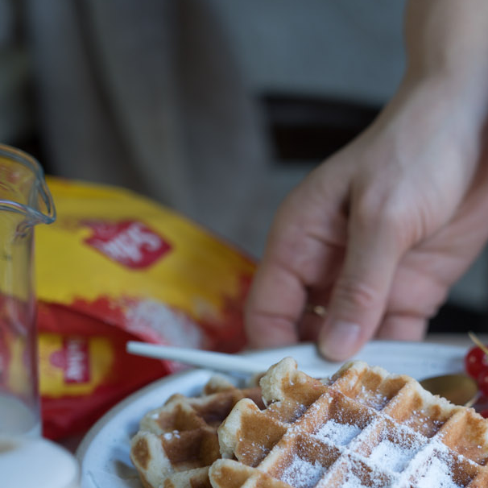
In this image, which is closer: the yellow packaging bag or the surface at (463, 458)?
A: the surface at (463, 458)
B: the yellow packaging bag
A
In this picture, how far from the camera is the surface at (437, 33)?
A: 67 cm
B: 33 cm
A
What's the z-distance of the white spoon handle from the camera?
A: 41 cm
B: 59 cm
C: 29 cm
B
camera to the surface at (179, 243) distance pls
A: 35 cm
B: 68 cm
B
